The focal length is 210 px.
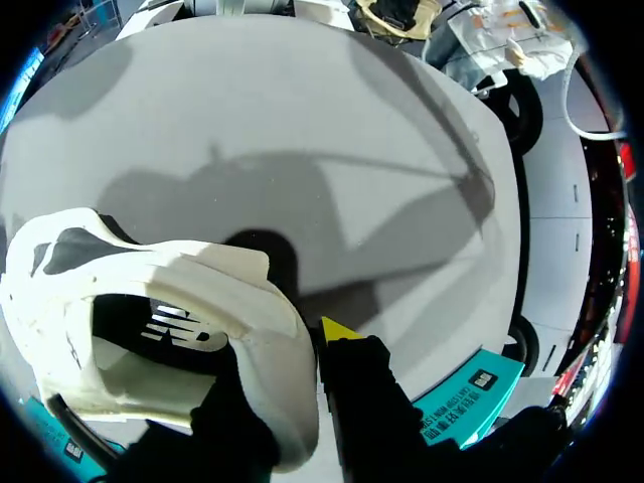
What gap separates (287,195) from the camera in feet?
0.605

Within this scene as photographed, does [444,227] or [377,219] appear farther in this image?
[444,227]

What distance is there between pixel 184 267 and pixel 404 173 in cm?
24.1

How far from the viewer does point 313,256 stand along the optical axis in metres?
0.194

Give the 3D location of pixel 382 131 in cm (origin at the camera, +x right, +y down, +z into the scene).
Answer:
(8.0, -12.9, 21.9)

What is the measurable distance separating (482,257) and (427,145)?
23.8cm

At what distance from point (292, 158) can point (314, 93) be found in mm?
86

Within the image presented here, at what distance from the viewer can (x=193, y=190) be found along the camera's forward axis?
0.156 meters

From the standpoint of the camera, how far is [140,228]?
139 millimetres

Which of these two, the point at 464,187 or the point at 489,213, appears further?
the point at 489,213

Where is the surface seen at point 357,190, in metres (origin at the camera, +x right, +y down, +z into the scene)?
(0.043, -0.050, 0.208)

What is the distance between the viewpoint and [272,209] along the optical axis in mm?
180

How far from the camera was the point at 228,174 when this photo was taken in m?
0.166

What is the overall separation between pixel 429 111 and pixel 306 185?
9.74 inches

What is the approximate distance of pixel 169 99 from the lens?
138 mm

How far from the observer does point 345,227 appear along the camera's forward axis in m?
0.205

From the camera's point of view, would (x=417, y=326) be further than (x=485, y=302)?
No

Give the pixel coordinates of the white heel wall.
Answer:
(273, 343)
